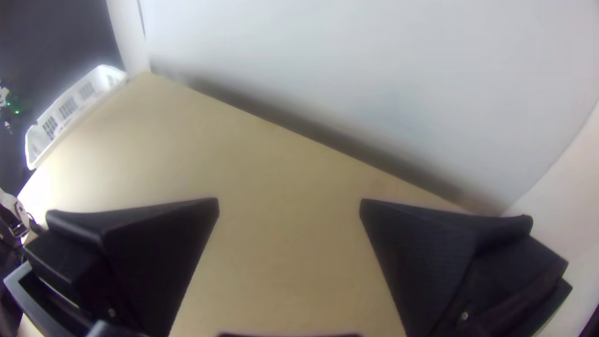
**Question:** Guess how far the spot at (172, 293) is from the lens.
(A) 0.066 m
(B) 0.038 m
(C) 0.114 m
**Answer:** A

**Question:** Figure out whether the spot at (232, 48) or the spot at (355, 305) is nearer the camera.
(A) the spot at (355, 305)
(B) the spot at (232, 48)
**Answer:** A

**Question:** How far from the camera would you say the spot at (255, 323) is?
(A) 0.312 m
(B) 0.219 m
(C) 0.153 m
**Answer:** A

**Question:** hey which is further back, the spot at (232, 213) or the spot at (113, 102)
(A) the spot at (232, 213)
(B) the spot at (113, 102)
**Answer:** B

